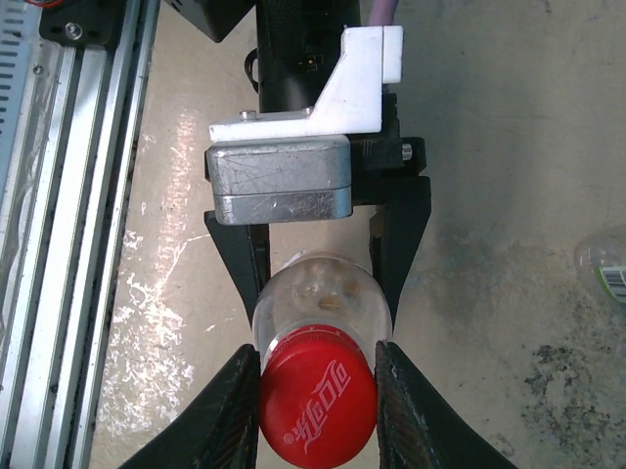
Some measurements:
With +z pointing forward from the camera, does the aluminium rail at (59, 225) have the lesser z coordinate compared with the red cap at (318, 396)?
=> no
For the aluminium rail at (59, 225) and the red cap at (318, 396) to be equally far from the camera by moving only the aluminium rail at (59, 225), should the aluminium rail at (59, 225) go toward the camera or away from the camera?
=> toward the camera
If the red cap at (318, 396)'s image x-coordinate (increasing rightward) were mistakenly reported using the aluminium rail at (59, 225)'s, would the value be too small or too large?
=> too small
Scanning the photo from top to bottom, do you reach the aluminium rail at (59, 225) before the red cap at (318, 396)?
=> yes
